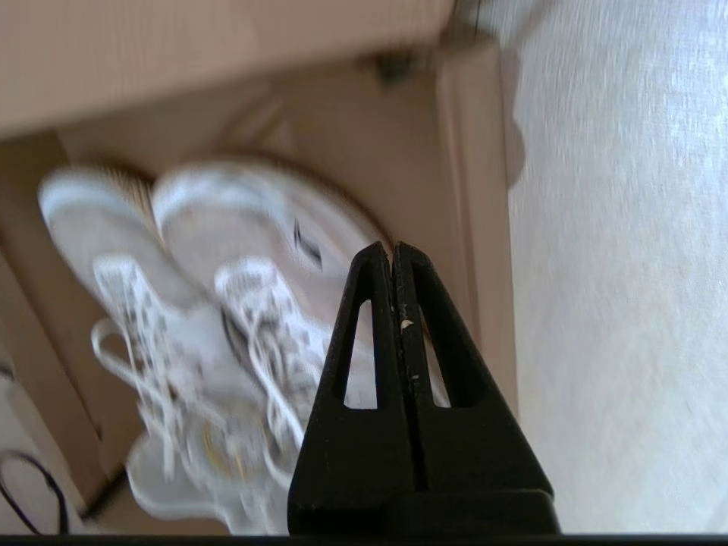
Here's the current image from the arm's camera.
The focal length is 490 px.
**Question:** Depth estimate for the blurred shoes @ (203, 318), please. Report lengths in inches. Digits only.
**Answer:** 11.7

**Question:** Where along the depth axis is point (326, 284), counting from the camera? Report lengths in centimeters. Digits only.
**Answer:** 25.5

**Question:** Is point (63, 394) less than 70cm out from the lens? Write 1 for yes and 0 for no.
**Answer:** 1

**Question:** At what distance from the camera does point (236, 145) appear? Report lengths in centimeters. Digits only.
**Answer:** 27.1

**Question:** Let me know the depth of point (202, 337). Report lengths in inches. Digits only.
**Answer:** 11.7

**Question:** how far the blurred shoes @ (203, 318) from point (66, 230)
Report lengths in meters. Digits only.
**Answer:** 0.109

